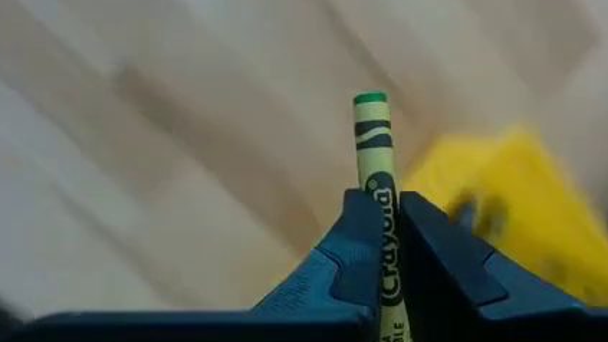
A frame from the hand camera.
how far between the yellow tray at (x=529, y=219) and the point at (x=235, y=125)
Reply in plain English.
approx 14.3cm
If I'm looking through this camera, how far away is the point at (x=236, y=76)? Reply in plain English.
I'd say 19.5cm.
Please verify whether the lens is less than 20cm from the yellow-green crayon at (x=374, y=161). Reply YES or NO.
YES
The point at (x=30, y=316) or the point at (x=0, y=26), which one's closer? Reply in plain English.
The point at (x=0, y=26) is in front.
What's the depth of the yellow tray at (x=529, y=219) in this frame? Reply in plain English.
Close to 21.5cm.
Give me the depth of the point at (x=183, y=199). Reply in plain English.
Estimated at 21.0cm.
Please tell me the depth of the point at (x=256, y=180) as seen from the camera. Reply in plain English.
Around 21.1cm.
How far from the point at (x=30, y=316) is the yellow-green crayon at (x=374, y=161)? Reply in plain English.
I get 18.7cm.
